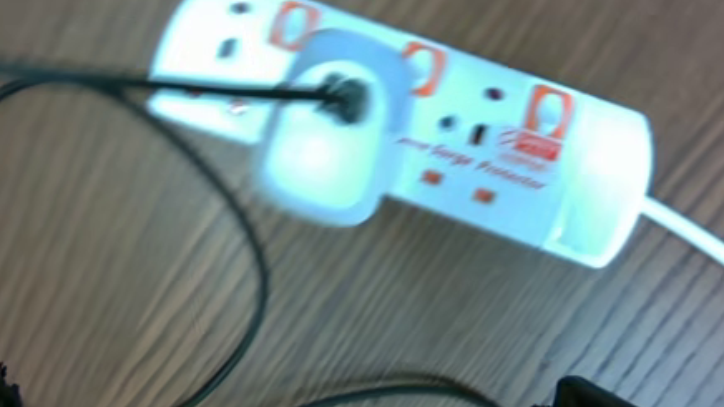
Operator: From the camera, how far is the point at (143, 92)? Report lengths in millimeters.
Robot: It's roughly 249 millimeters from the lens.
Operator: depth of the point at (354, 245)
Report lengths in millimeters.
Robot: It's about 259 millimeters away.
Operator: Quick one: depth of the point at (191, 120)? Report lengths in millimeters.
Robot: That's 226 millimeters.
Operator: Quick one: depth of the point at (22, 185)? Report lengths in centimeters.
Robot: 25.3 centimeters, roughly.
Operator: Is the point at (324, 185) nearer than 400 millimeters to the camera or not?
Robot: yes
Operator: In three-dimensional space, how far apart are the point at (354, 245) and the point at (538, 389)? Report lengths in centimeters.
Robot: Close to 11.2 centimeters.
